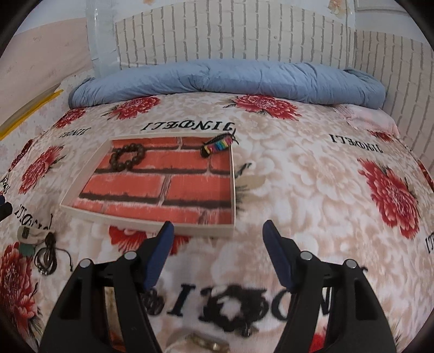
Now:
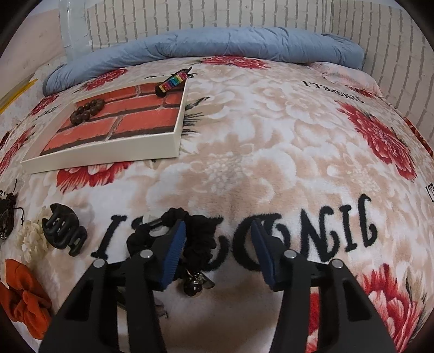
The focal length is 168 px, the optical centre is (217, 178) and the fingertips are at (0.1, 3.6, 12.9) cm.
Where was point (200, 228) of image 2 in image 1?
[252, 297]
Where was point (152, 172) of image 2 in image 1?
[212, 249]
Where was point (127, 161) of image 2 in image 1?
[187, 236]
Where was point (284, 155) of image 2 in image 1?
[311, 239]
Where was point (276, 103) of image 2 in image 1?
[309, 174]
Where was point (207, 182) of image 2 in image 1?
[256, 261]
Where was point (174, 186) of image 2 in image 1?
[231, 264]
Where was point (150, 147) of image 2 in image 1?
[212, 231]
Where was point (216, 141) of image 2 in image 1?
[261, 222]
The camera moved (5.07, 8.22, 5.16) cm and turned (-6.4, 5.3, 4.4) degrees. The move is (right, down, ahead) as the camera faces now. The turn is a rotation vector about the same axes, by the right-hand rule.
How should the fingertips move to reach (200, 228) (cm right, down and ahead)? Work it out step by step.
Same point in image 1: (252, 297)
Lens distortion: too large to triangulate
Estimated depth ≈ 12.3 cm
Right of the camera = (x − centre x) × depth / focal length = (200 − 217) × 12.3 / 168 = -1.2 cm
Down from the camera = (y − centre y) × depth / focal length = (228 − 178) × 12.3 / 168 = 3.7 cm
Offset = (right, down, depth) − fingertips = (-1.2, 3.7, 12.3) − (0.1, 3.6, 12.9) = (-1.3, 0.1, -0.6) cm
If I closed now, would that point be between the fingertips? yes
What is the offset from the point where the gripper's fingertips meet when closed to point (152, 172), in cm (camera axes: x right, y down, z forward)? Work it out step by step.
Same point in image 1: (212, 249)
Lens distortion: too large to triangulate
Estimated depth ≈ 17.5 cm
Right of the camera ≈ -7.2 cm
Down from the camera ≈ -0.6 cm
Offset = (right, down, depth) − fingertips = (-7.2, -0.6, 17.5) − (0.1, 3.6, 12.9) = (-7.3, -4.2, 4.6) cm
If I closed now, would that point be between the fingertips? no
